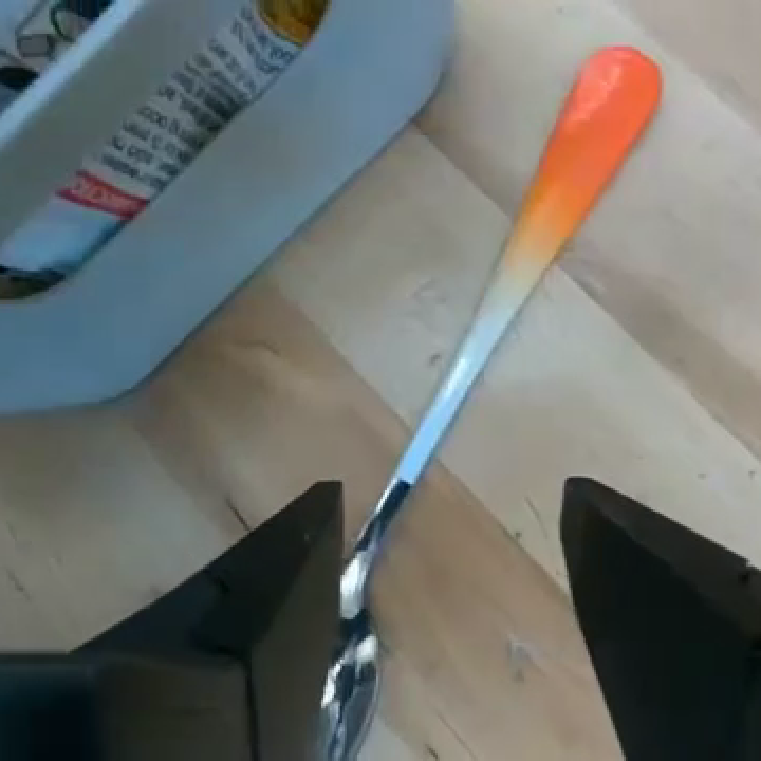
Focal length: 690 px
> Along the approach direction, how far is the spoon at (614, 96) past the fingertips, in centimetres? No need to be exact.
5 centimetres
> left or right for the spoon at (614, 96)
Right
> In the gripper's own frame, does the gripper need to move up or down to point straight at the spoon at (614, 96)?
Up
